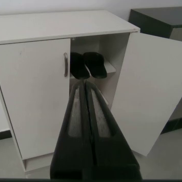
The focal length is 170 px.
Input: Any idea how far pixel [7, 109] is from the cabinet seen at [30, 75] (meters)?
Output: 0.165
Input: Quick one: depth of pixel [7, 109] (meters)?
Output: 0.605
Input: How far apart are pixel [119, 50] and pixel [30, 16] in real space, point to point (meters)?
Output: 0.403
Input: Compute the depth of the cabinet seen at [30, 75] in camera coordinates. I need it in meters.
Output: 0.563
